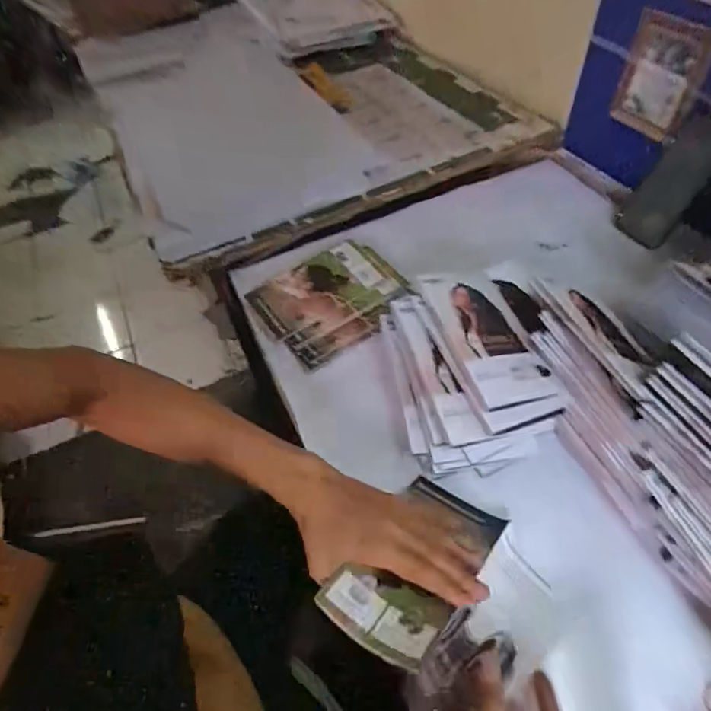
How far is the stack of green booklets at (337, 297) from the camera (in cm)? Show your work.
Edge pixels: (268, 335), (390, 264)
True span ≈ 18.8 cm
Apparent span = sqrt((390 - 268)^2 + (335 - 264)^2) = 141 px
Focal length ≈ 500 px
Depth = focal length * true span / apparent span = 500 * 18.8 / 141 = 66.7 cm
